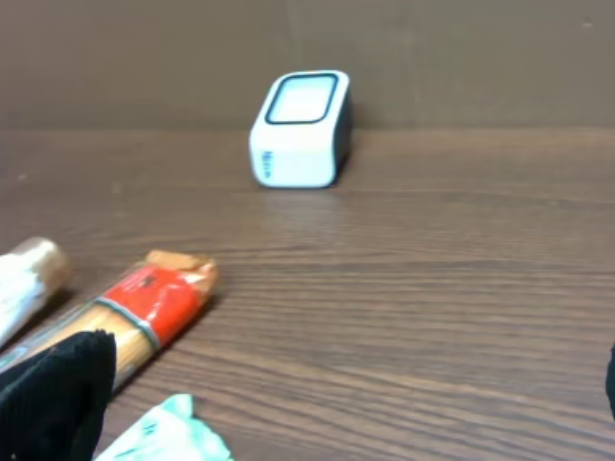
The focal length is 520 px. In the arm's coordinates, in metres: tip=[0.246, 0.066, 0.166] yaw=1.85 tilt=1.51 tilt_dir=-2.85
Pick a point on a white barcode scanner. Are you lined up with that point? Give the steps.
White barcode scanner: at (301, 133)
Spot straight below the gripper: below the picture
Error right in the picture: about -0.078 m
Error up in the picture: about 0.411 m
Picture right, in the arm's axes = (cos(yaw), sin(yaw)) = (cos(1.85), sin(1.85)) = (-0.276, 0.961)
Picture up, in the arm's axes = (-sin(yaw), cos(yaw)) = (-0.961, -0.276)
Move = error right * picture right + error up * picture up = -0.078 * (-0.276, 0.961) + 0.411 * (-0.961, -0.276) = (-0.373, -0.188) m
New position = tip + move = (0.246, 0.066) + (-0.373, -0.188) = (-0.127, -0.122) m
Length of the move = sqrt((-0.373)^2 + (-0.188)^2) = 0.418 m
Lined up (within 0.02 m)? 0.418 >= 0.02, so no
